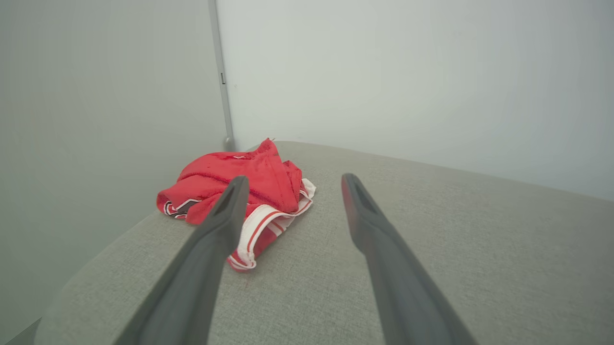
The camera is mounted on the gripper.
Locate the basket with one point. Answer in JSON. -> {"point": null}
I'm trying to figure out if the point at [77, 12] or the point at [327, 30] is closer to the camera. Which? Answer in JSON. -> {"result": "point at [77, 12]"}
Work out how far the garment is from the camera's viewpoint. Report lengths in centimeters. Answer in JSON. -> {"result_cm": 32.1}
